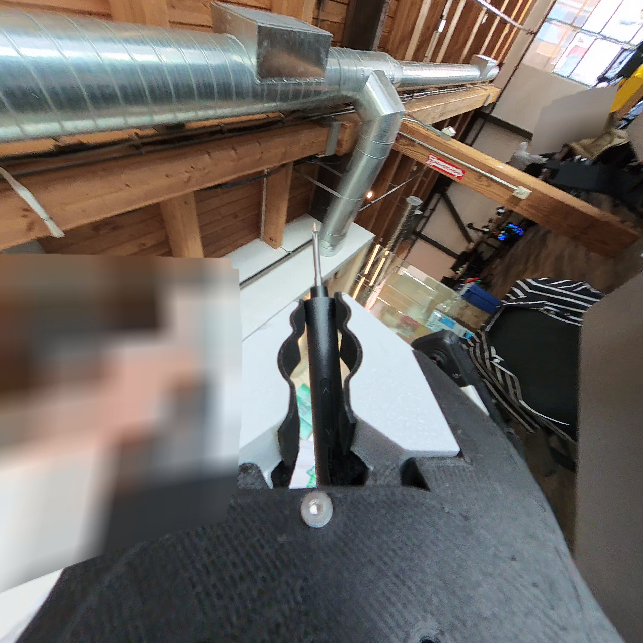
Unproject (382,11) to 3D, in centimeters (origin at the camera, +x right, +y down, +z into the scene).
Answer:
(56.1, -285.6, 248.8)

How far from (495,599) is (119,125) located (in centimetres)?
171.9

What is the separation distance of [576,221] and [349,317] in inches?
146.26

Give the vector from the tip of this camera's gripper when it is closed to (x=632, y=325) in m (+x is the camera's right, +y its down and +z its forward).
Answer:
(0.427, 0.018, 0.216)

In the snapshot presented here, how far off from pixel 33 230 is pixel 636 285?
202.5cm

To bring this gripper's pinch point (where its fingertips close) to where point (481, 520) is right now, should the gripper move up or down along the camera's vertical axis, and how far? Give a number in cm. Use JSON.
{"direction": "down", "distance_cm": 5.1}

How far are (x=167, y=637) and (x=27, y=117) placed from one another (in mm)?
1549

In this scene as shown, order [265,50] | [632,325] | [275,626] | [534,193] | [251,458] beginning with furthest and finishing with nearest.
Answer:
[534,193] → [265,50] → [632,325] → [251,458] → [275,626]

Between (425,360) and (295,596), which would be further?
(425,360)

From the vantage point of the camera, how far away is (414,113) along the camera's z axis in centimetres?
364.9

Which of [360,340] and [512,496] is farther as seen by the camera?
[360,340]

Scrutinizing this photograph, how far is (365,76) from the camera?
2303mm

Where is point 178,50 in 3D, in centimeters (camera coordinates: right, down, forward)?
(-64.6, -122.2, 121.7)

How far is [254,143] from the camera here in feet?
6.401

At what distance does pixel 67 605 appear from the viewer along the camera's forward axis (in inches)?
1.67

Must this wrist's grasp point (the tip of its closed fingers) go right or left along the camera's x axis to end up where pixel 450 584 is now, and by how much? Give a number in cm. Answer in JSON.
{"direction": "right", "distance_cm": 2.1}

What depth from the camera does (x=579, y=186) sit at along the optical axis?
6.541ft

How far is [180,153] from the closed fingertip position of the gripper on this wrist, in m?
1.974

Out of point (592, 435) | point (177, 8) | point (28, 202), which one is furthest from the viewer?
point (177, 8)

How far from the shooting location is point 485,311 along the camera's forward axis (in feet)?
12.829

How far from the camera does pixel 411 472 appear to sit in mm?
62

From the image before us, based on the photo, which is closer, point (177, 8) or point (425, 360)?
point (425, 360)

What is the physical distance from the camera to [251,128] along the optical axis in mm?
2028

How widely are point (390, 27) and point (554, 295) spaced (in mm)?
4054

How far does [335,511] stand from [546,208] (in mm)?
3727

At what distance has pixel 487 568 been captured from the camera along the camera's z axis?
0.141 feet

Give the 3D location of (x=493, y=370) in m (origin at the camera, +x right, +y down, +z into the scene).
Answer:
(0.779, 0.220, 1.220)
